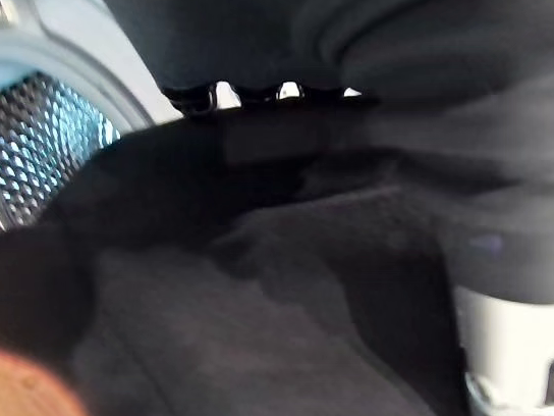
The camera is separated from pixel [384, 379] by 8.0 cm.
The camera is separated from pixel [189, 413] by 8.2 cm.
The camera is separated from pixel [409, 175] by 7.1 cm.
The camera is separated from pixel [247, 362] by 8.4 cm.
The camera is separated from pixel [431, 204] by 6.9 cm.
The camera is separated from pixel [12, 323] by 7.7 cm.
